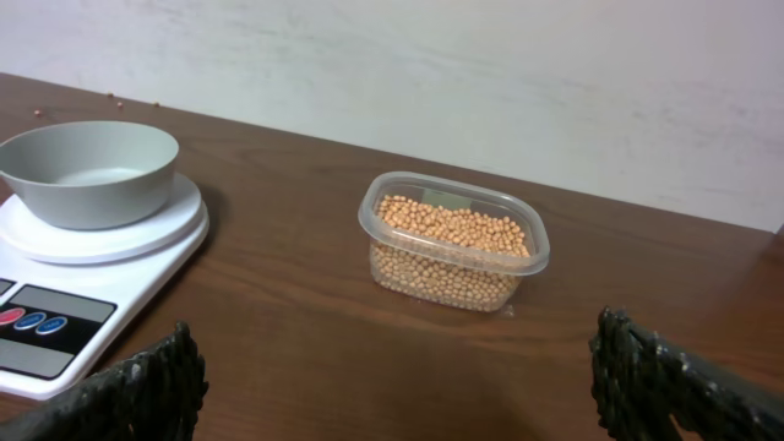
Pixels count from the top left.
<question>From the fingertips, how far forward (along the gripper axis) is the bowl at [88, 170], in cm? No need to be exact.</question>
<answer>The bowl at [88, 170]: 26 centimetres.</answer>
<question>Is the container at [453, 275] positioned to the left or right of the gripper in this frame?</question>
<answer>It's right for the container at [453, 275].</answer>
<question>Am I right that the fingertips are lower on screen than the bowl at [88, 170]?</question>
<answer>Yes.</answer>
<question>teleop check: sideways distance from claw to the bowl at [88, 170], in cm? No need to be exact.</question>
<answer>About 27 centimetres to the left, I think.</answer>
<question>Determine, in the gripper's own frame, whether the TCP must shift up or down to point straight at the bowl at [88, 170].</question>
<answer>In the tool frame, pointing straight at the bowl at [88, 170] requires the gripper to move down.</answer>
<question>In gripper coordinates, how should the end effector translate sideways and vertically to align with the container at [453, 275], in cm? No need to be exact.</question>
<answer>To center the container at [453, 275] on the tool axis, the gripper moves 5 centimetres to the right and 10 centimetres down.</answer>
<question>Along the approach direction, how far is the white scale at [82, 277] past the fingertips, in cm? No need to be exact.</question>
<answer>16 centimetres forward.</answer>
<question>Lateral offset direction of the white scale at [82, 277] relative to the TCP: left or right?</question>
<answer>I'd say left.</answer>
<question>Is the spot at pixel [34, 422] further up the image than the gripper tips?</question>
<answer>No.</answer>
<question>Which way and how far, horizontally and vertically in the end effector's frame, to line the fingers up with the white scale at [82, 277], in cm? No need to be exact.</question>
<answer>Move the gripper 22 centimetres to the left and 8 centimetres down.</answer>
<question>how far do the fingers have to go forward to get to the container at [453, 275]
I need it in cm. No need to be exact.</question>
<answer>20 centimetres more.</answer>
